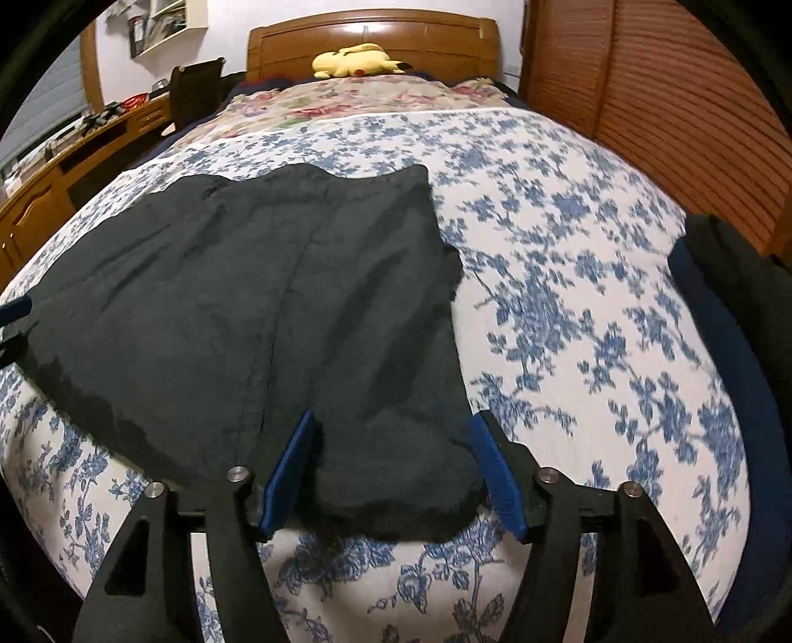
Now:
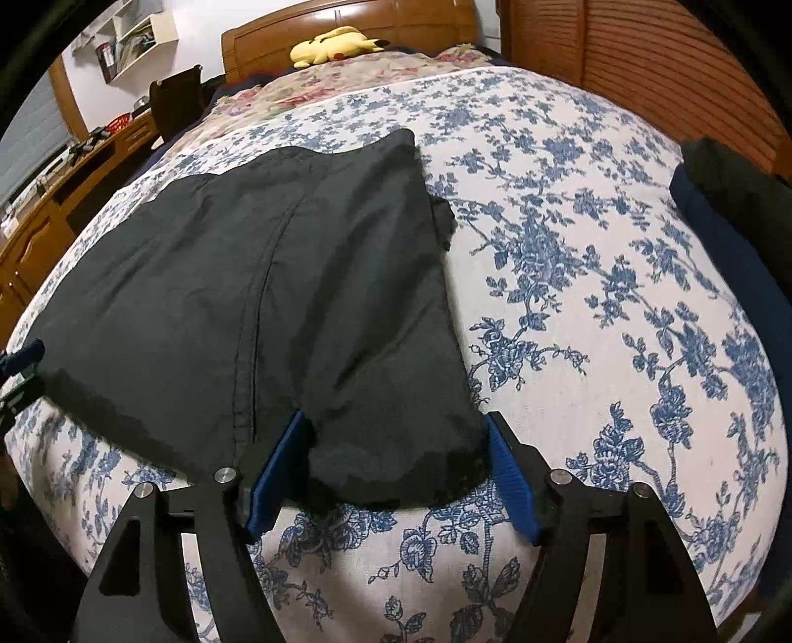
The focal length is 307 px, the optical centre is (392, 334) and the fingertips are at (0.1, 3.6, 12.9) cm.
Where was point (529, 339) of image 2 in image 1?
[524, 398]
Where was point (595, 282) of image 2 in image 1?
[587, 347]
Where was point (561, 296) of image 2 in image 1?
[555, 359]
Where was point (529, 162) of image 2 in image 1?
[537, 216]
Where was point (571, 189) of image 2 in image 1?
[574, 250]
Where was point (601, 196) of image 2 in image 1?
[602, 260]
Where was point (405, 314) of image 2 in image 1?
[414, 363]
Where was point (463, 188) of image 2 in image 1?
[472, 236]
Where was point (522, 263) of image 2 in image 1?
[522, 322]
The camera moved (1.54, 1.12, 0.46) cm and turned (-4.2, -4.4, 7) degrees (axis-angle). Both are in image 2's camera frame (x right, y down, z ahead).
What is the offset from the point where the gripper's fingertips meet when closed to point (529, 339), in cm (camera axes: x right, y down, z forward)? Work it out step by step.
Same point in image 1: (524, 398)
Lens distortion: small
Without the rotation = (524, 398) rotated by (4.2, 4.4, -7) degrees = (557, 358)
Shift in x = 557 - 529 = 28 px
Pixels from centre = 557 - 392 = 165 px
Depth = (focal length * move right - pixels from centre * move ahead) / shift = (307 * 1.54 - 165 * 0.46) / 28 = (472.78 - 75.9) / 28 = 396.88 / 28 = 14.2 cm
Right of the camera: about 6.8 cm
Down from the camera: about 0.3 cm
Offset = (right, down, depth) - fingertips = (6.8, 0.3, 14.2) - (0.1, 3.6, 12.9) = (6.7, -3.3, 1.3) cm
Would closing now pinch that exact spot? no
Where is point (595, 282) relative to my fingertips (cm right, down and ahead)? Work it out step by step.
Same point in image 1: (587, 347)
Lens distortion: large, but it has little effect on this depth
Without the rotation = (587, 347) rotated by (4.2, 4.4, -7) degrees = (621, 298)
Shift in x = 621 - 595 = 26 px
Pixels from centre = 621 - 392 = 229 px
Depth = (focal length * move right - pixels from centre * move ahead) / shift = (307 * 1.54 - 229 * 0.46) / 26 = (472.78 - 105.34) / 26 = 367.44 / 26 = 14.1 cm
Right of the camera: about 11.2 cm
Down from the camera: about -2.9 cm
Offset = (right, down, depth) - fingertips = (11.2, -2.9, 14.1) - (0.1, 3.6, 12.9) = (11.1, -6.5, 1.2) cm
Would closing now pinch that exact spot? no
